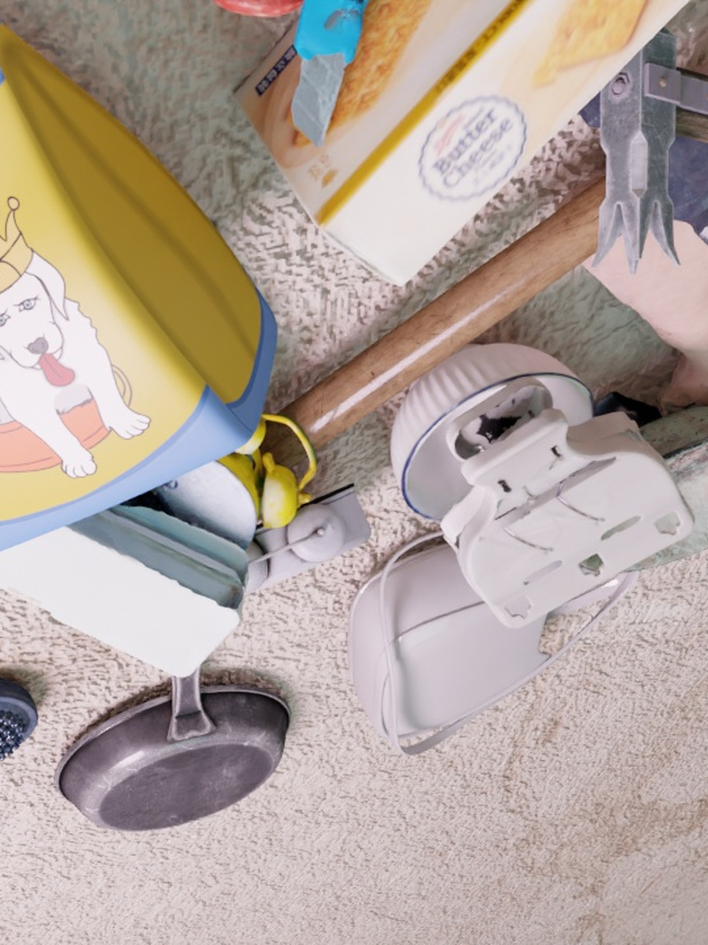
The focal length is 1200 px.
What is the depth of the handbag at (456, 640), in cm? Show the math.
Edges: (389, 743), (632, 574)
True size ≈ 20.9 cm
Size in the image = √((632 - 389)² + (743 - 574)²) = 296 px
Depth = focal length × true size / size in the image = 1200 × 20.9 / 296 = 84.7 cm
